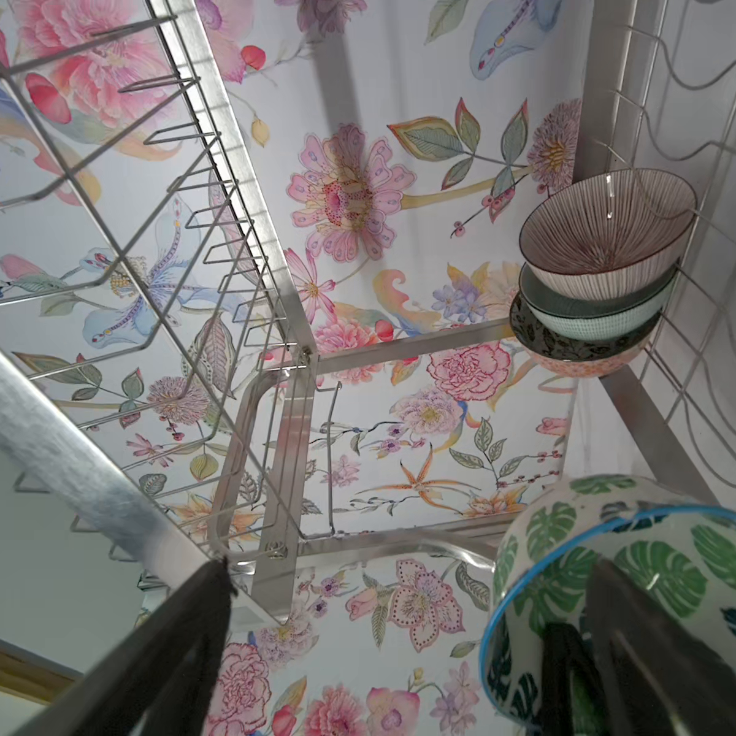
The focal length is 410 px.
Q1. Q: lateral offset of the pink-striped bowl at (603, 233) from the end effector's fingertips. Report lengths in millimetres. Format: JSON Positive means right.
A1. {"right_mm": 168}

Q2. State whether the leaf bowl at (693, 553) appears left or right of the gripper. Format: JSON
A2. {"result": "right"}

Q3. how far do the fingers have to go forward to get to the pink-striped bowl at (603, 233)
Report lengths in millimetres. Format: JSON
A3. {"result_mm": 276}

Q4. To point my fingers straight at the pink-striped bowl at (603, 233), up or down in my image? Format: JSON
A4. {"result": "up"}

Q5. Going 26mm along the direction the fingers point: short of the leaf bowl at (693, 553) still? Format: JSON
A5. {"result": true}

